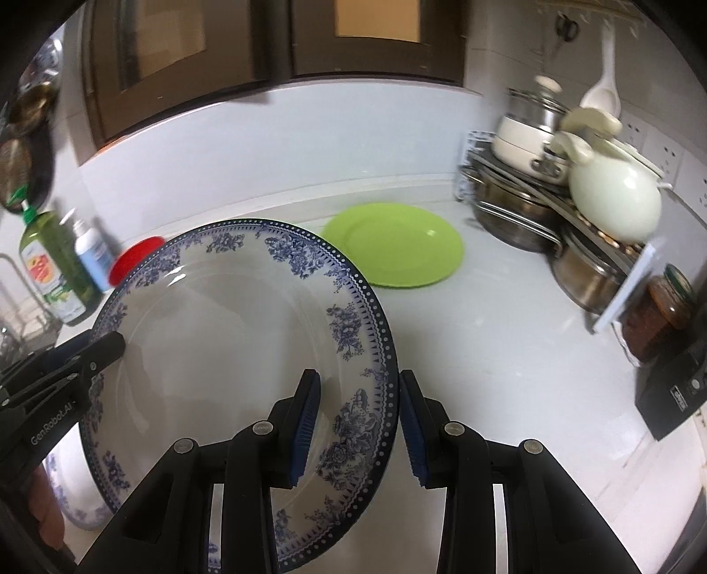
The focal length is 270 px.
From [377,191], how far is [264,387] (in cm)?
43.5

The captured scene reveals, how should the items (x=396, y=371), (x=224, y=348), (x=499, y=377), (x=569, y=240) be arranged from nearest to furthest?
1. (x=396, y=371)
2. (x=224, y=348)
3. (x=499, y=377)
4. (x=569, y=240)

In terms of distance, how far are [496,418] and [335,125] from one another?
46.5cm

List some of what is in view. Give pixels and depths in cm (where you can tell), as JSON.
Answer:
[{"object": "cream pot", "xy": [614, 199]}, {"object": "black box", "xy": [676, 398]}, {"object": "green plate", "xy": [396, 245], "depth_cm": 41.3}, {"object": "jar", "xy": [663, 309]}]

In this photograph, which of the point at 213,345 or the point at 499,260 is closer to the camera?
the point at 213,345

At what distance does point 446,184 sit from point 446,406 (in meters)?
0.445

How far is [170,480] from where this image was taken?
0.049 meters

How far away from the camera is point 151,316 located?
0.149 meters

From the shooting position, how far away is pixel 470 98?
1.239ft

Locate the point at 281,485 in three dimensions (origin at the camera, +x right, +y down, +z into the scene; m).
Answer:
(-0.021, 0.051, 0.062)

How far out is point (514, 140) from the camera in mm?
328

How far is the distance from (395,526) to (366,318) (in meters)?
0.183

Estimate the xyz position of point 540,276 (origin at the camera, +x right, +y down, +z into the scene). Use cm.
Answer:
(30.2, -4.5, 37.4)

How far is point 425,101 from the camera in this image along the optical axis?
0.372 m

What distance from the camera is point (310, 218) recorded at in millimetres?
471

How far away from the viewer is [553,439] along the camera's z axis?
202 mm

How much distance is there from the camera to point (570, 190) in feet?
0.907

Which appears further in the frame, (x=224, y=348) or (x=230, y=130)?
(x=230, y=130)
